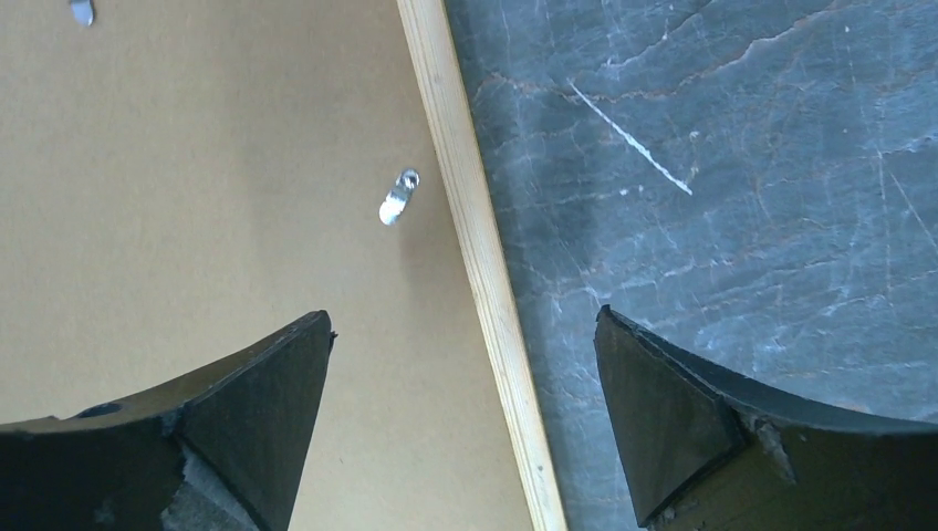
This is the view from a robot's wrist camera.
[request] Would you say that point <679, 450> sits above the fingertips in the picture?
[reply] No.
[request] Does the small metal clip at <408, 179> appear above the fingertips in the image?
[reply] Yes.
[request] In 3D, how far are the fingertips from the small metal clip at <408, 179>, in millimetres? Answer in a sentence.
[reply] The distance from the fingertips to the small metal clip at <408, 179> is 76 mm.
